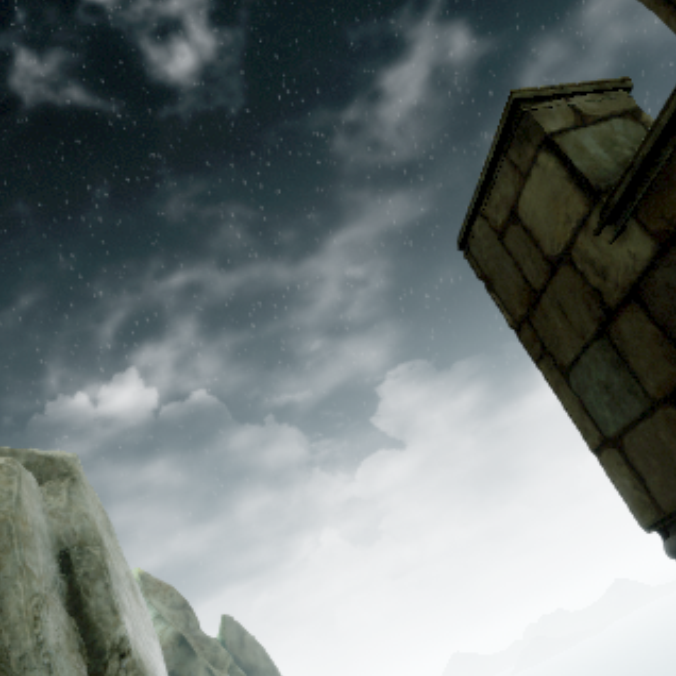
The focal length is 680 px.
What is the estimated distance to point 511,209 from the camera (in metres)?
3.83

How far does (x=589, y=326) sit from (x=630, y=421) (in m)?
0.49

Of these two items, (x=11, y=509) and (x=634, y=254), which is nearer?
(x=634, y=254)

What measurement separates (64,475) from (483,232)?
17524 mm

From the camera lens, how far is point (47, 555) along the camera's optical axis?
15.5 m

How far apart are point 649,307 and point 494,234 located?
121 centimetres

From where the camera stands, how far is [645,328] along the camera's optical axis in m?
3.19

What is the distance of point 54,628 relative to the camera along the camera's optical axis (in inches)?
564

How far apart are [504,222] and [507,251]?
187 mm

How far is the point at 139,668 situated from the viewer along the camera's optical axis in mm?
16023

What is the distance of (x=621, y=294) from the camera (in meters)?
3.26

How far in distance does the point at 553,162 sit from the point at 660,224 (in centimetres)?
68

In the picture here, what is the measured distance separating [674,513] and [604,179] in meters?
1.62

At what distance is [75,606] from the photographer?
1572 centimetres

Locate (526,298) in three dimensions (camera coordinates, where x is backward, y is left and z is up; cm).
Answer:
(-403, -108, 28)

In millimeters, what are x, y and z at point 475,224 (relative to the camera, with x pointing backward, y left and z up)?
(-4254, -851, 759)

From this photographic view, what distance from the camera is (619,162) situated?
10.7 feet

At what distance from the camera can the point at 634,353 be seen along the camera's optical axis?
3334 millimetres

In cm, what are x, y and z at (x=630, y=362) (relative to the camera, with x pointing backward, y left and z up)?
(-338, -138, -7)
